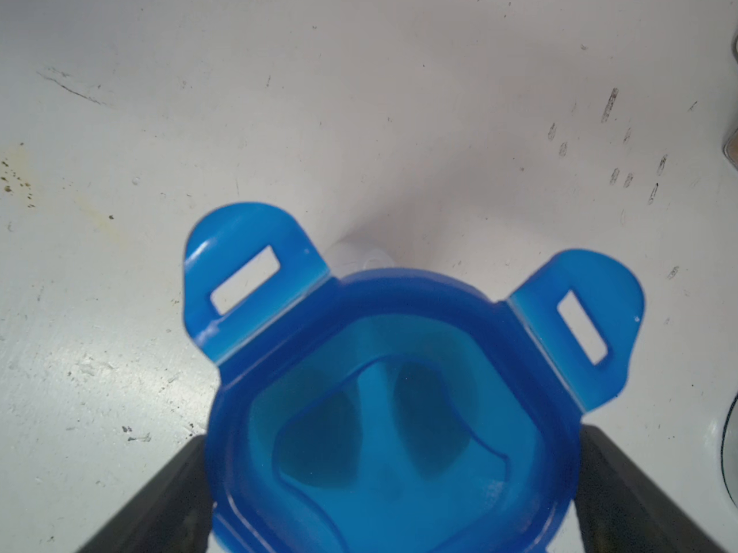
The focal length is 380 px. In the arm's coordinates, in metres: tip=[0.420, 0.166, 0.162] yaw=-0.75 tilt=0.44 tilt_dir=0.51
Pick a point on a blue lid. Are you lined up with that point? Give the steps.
Blue lid: pixel (387, 411)
Spot straight below the gripper: (374, 455)
Error right in the image ≈ 0.002 m
Error up in the image ≈ 0.013 m
Image right, in the arm's axes = (cos(yaw), sin(yaw)) = (cos(-0.75), sin(-0.75)) = (0.732, -0.682)
Image up, in the arm's axes = (-sin(yaw), cos(yaw)) = (0.682, 0.732)
Move = error right × image right + error up × image up = 0.002 × (0.732, -0.682) + 0.013 × (0.682, 0.732) = (0.010, 0.008) m
New position = tip + move = (0.420, 0.166) + (0.010, 0.008) = (0.430, 0.174) m
Distance to move = √(0.010² + 0.008²) = 0.013 m
Lined up (within 0.02 m)? 0.013 < 0.02, so yes
